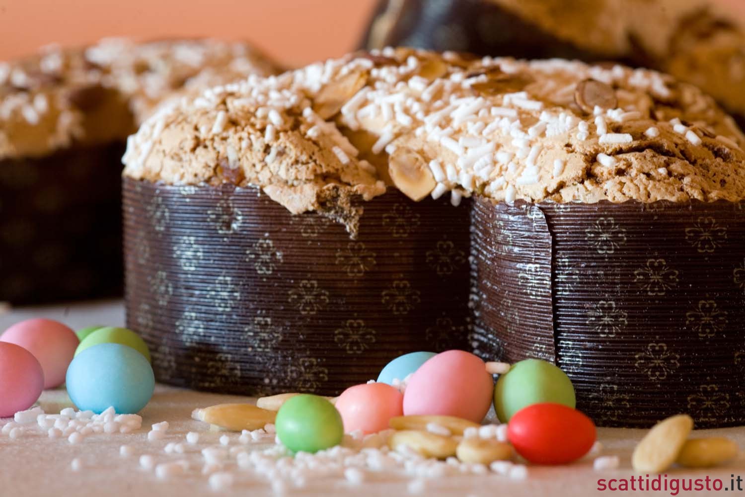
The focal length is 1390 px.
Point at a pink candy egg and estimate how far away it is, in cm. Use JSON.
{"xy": [451, 386], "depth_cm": 35.7}
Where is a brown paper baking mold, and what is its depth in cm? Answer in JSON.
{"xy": [287, 288], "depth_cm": 40.6}
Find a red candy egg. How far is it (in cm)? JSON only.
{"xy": [551, 434], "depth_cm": 33.5}
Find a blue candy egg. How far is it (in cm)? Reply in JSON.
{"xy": [110, 379], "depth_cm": 38.0}
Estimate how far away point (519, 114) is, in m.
0.40
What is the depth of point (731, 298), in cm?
36.9
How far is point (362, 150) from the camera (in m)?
0.41
